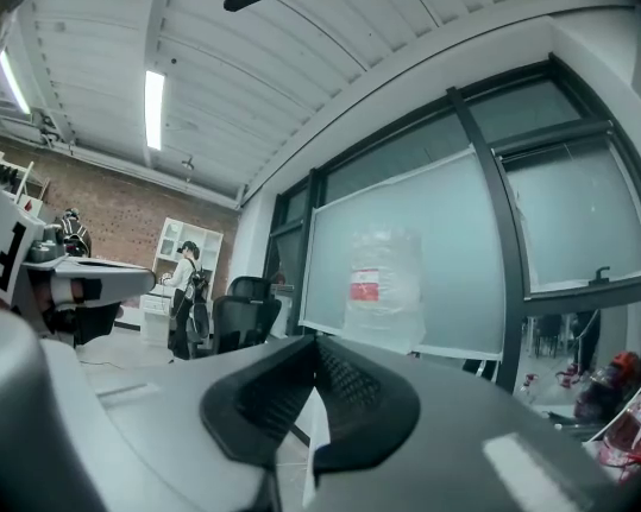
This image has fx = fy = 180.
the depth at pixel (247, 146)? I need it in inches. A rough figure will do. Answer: ~82 inches
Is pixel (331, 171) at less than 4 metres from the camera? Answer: yes
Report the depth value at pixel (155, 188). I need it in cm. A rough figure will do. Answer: ~235 centimetres
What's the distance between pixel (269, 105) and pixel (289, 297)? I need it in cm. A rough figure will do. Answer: ~211 centimetres
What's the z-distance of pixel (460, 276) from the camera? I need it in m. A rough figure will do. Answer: ~0.84 metres
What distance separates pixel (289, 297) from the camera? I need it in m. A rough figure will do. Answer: ~1.97 metres
